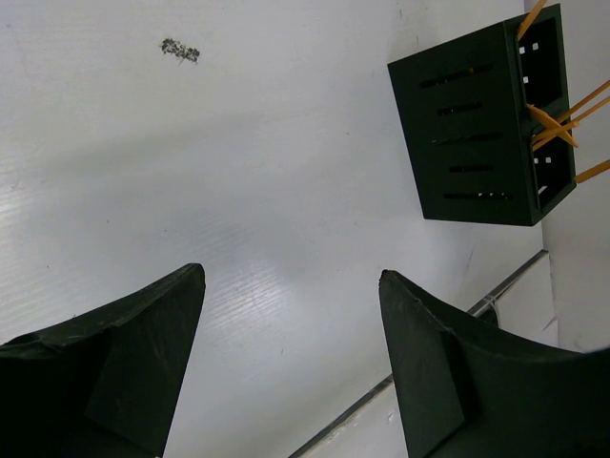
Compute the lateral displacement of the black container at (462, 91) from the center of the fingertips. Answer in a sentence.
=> Taken left-right from the claw, the black container at (462, 91) is located 154mm right.
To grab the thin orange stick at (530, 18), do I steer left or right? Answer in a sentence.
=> Compared with the jaws, the thin orange stick at (530, 18) is off to the right.
